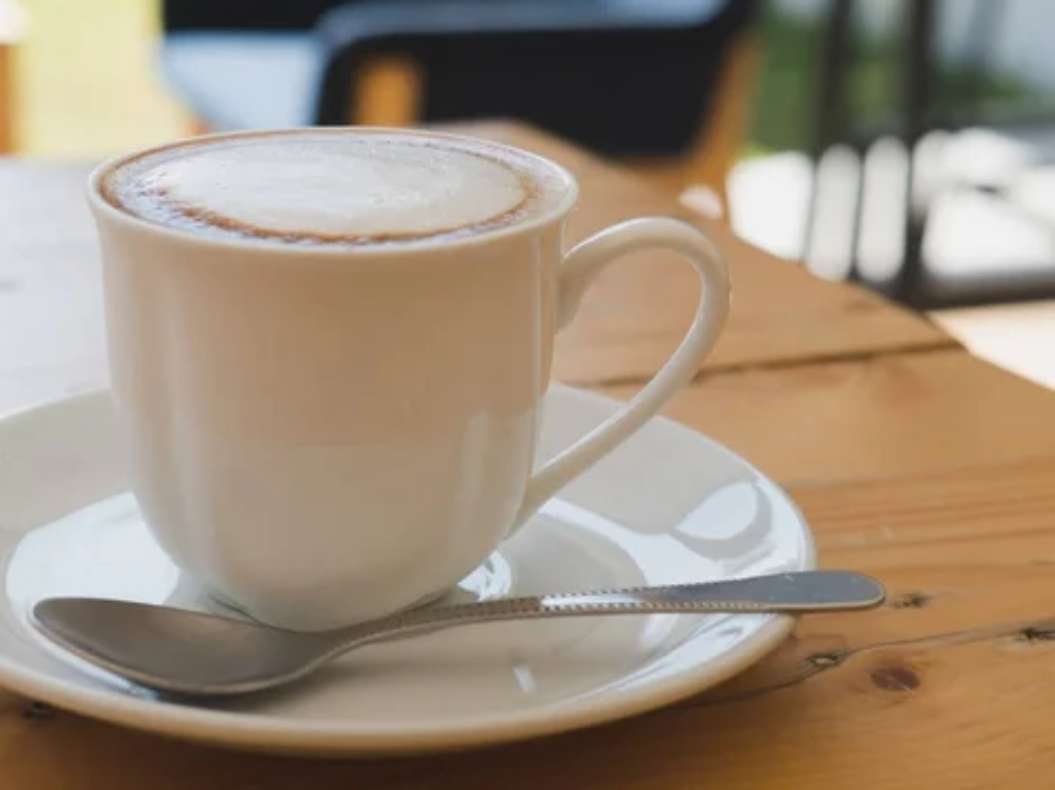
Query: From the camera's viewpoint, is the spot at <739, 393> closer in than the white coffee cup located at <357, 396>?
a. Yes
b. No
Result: b.
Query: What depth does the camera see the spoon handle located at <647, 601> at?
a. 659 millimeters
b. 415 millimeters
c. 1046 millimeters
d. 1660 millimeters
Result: b.
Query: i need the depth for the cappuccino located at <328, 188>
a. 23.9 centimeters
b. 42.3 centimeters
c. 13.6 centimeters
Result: b.
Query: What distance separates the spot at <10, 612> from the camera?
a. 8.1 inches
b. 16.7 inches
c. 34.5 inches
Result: b.
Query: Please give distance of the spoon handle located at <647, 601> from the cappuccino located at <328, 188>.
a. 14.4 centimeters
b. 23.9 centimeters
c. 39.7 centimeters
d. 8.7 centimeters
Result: d.
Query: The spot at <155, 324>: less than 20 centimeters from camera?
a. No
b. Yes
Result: a.
